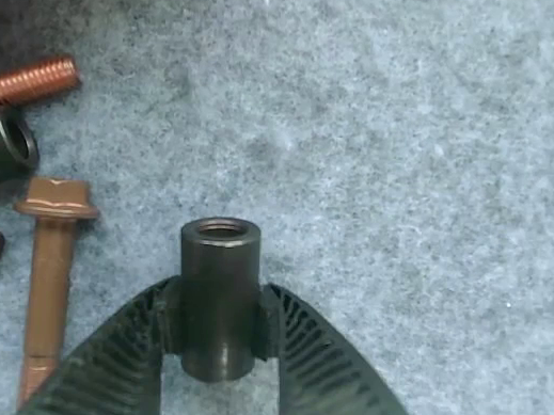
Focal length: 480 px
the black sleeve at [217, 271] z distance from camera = 105 millimetres.
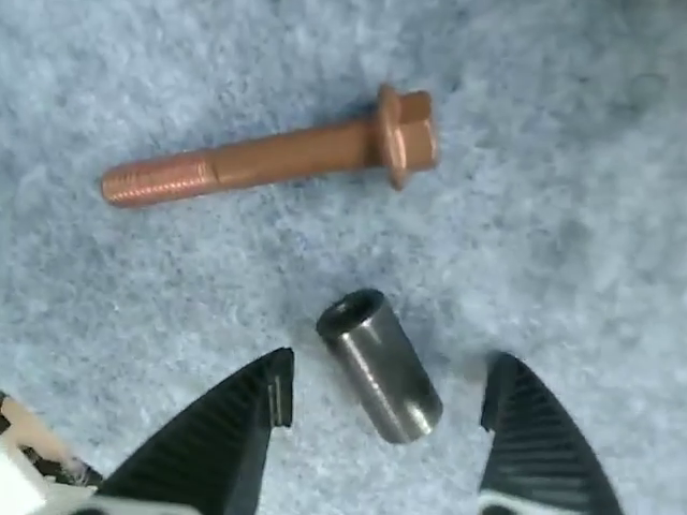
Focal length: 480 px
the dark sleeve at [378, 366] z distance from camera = 116 millimetres.
